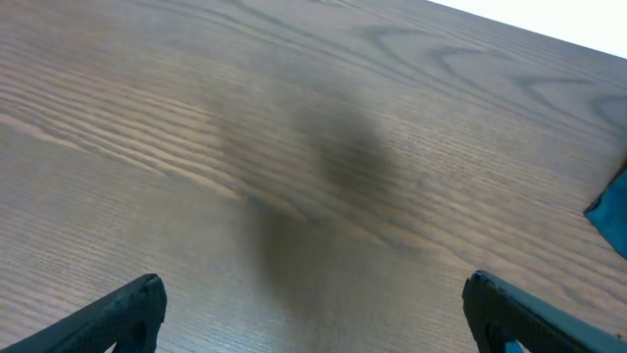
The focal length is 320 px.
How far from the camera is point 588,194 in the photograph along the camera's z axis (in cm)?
33.2

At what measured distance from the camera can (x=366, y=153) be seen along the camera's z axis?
322 mm

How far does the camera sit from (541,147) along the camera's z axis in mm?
351

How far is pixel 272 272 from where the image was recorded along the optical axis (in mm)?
265

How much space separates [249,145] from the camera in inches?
12.25

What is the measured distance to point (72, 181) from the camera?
0.907 ft

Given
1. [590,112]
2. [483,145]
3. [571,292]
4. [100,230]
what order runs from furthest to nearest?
[590,112] → [483,145] → [571,292] → [100,230]

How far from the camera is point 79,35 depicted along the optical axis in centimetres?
34.5

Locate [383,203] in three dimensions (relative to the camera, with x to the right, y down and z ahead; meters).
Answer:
(0.064, 0.025, 0.302)

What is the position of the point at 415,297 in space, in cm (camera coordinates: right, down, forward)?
(8.5, 10.2, 26.9)

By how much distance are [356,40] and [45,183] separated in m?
0.350

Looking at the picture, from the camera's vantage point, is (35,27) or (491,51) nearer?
(35,27)

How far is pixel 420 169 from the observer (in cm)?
32.2

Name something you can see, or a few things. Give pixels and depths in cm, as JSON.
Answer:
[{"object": "shorts", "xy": [613, 212], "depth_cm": 32.4}]

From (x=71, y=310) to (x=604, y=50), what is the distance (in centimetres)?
66.1

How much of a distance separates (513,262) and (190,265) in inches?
11.31

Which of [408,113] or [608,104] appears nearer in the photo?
[408,113]

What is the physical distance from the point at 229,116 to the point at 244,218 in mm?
109
